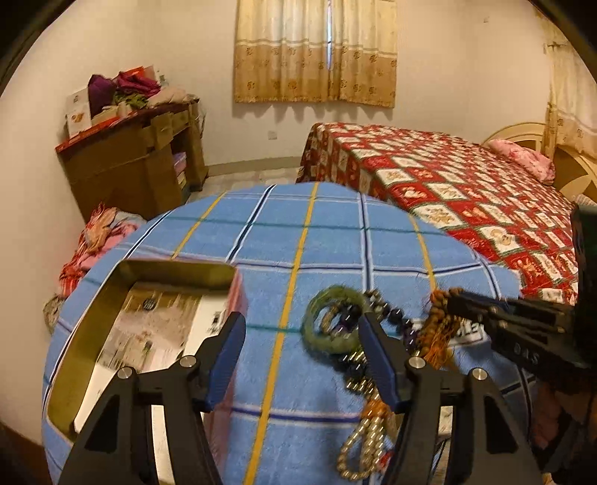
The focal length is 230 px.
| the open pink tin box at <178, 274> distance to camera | 0.209 metres |
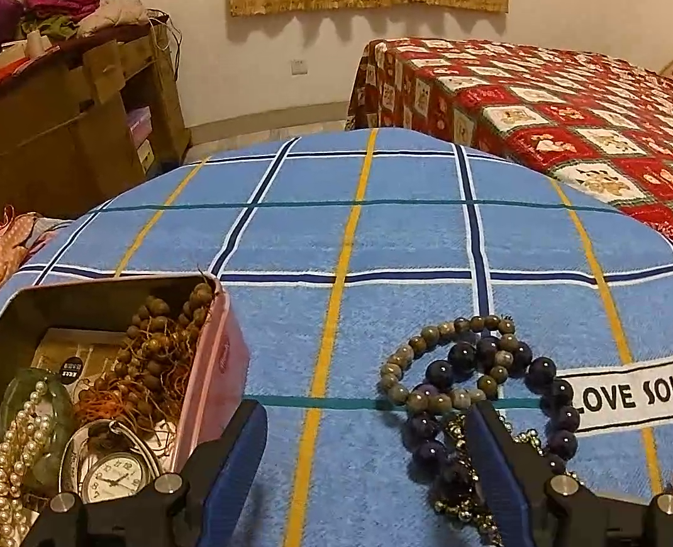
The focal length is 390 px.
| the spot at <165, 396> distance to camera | 0.155 metres |
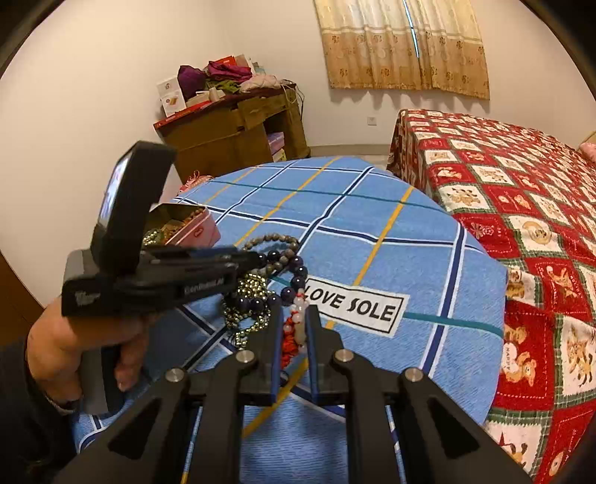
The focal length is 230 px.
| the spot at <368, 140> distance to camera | 1.906 metres |
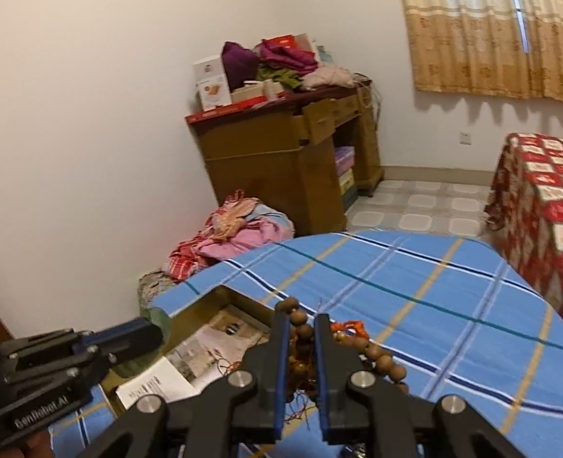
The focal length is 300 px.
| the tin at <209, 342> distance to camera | 0.331 metres |
